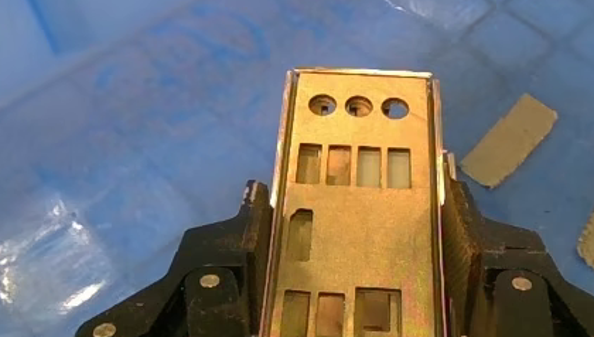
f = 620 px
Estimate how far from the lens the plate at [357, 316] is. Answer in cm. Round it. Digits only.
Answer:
15
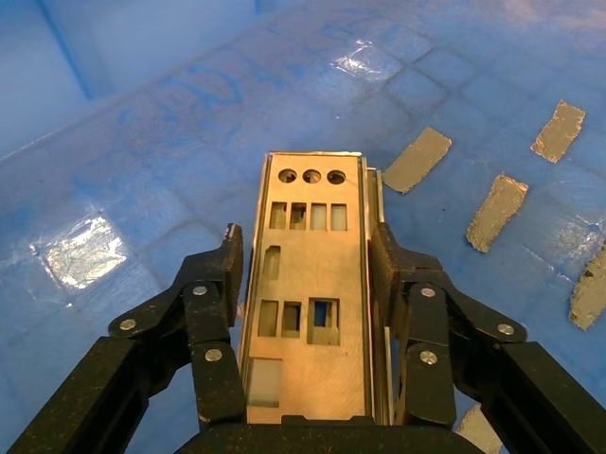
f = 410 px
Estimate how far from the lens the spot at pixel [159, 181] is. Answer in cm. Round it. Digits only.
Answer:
21
